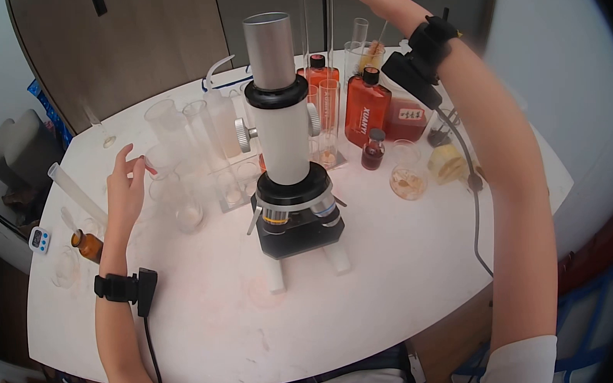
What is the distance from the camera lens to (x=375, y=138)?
359mm

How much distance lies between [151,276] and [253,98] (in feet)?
0.934

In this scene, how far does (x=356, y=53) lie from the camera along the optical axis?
0.440 meters

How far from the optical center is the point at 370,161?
39.7 cm

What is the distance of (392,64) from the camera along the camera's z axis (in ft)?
0.681

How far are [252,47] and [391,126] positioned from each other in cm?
38.3

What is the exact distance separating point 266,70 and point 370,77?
0.263m

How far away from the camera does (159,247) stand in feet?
1.062

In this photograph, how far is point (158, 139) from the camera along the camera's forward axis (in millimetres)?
331

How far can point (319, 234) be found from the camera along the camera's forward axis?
241mm

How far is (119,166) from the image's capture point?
24.5 centimetres

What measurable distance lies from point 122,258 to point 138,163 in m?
0.136

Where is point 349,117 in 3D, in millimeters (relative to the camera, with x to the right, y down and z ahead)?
(79, -133, 408)

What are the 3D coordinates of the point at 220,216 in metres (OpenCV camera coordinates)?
(-0.135, 0.041, 0.355)

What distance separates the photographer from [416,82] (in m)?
0.205

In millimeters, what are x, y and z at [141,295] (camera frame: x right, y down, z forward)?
(-220, 144, 242)
